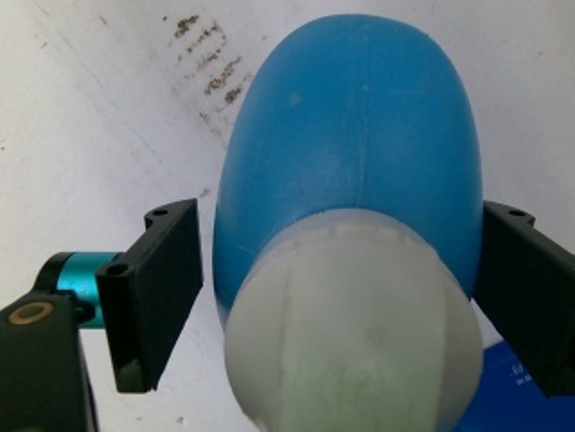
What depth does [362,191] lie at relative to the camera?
0.260 ft

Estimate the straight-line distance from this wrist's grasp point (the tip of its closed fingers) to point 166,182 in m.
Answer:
0.158

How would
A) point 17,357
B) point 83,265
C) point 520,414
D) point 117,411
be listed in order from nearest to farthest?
point 17,357, point 83,265, point 520,414, point 117,411

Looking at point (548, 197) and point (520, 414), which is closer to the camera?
point (520, 414)

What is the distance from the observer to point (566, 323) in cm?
7.1

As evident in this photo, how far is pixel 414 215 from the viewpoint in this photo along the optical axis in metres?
0.081

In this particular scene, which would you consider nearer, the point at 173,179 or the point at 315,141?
the point at 315,141

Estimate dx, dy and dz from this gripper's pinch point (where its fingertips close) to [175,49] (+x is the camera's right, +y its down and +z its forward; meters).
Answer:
(-0.075, -0.101, 0.106)

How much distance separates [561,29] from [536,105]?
4.0 centimetres

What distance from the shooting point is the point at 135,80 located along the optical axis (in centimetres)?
22.5

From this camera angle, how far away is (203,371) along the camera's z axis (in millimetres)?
275

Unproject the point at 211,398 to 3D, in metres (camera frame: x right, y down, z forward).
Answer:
(-0.055, 0.131, 0.280)

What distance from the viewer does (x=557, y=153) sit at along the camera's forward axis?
0.219 metres

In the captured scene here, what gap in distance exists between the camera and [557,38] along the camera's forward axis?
20.5 centimetres

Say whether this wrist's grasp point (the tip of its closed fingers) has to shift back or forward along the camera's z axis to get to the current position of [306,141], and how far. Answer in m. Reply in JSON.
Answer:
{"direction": "back", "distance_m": 0.030}

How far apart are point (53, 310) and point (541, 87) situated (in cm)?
24.8

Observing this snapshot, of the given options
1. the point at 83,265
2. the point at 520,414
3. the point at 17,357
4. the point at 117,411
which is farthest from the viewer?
the point at 117,411

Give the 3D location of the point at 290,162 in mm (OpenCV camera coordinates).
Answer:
(1, -11, 83)

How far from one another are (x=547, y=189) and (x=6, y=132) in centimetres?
32.6

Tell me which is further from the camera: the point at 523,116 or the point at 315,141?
the point at 523,116

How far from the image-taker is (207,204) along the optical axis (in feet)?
0.799

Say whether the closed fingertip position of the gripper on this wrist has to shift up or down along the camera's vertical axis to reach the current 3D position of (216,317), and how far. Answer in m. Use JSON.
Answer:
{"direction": "down", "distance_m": 0.061}

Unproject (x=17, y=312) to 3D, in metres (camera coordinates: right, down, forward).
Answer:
(-0.045, 0.016, 0.066)

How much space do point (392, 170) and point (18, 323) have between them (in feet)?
0.239

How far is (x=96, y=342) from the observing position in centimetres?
27.7

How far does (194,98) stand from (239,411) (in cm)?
21.6

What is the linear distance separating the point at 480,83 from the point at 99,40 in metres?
0.215
